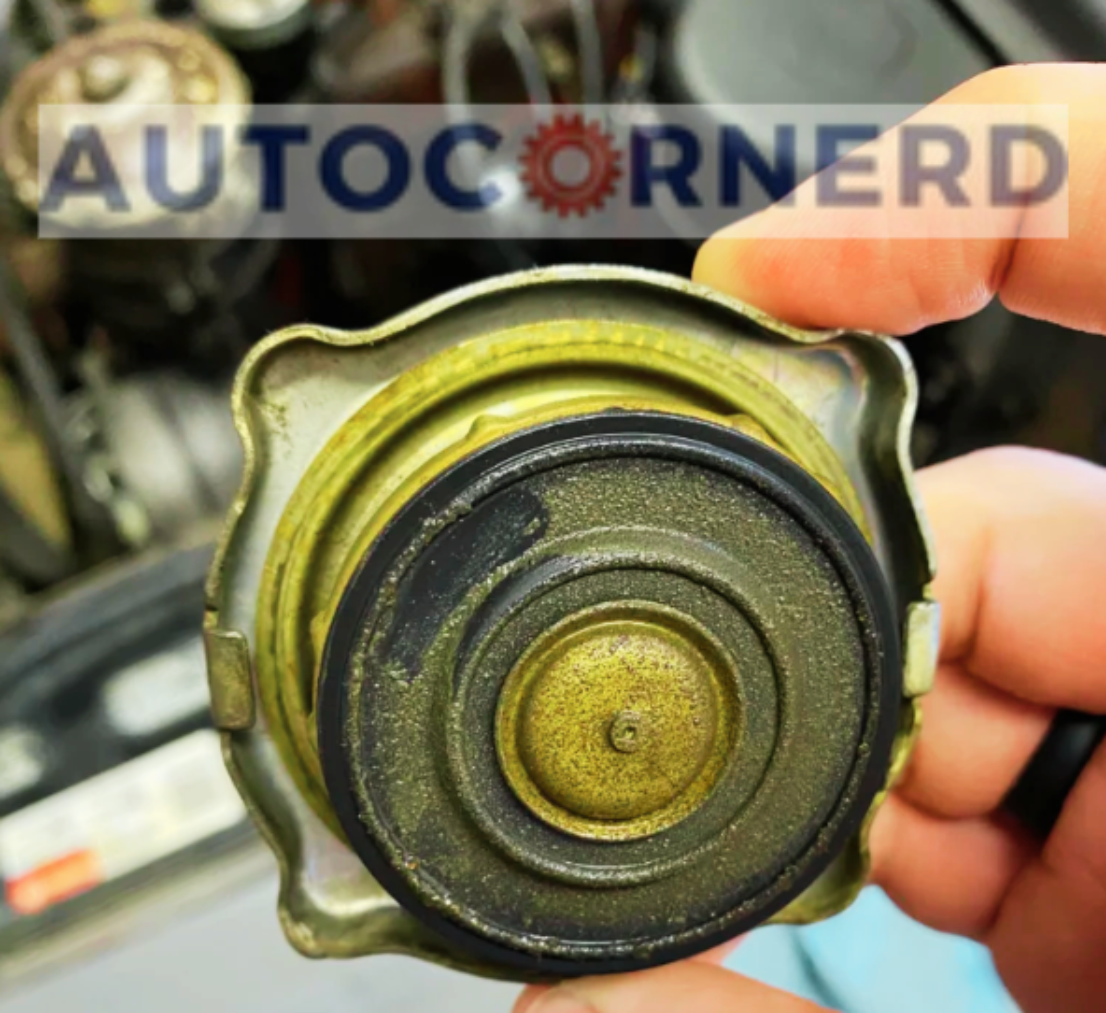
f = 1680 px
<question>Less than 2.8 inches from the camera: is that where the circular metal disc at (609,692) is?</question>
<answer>no</answer>
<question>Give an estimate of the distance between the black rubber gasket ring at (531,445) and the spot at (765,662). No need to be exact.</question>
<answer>~1 inch</answer>
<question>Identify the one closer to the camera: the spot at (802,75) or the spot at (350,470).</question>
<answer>the spot at (350,470)</answer>
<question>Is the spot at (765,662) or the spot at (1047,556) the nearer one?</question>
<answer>the spot at (765,662)</answer>
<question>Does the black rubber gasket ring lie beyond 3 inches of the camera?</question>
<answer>yes</answer>
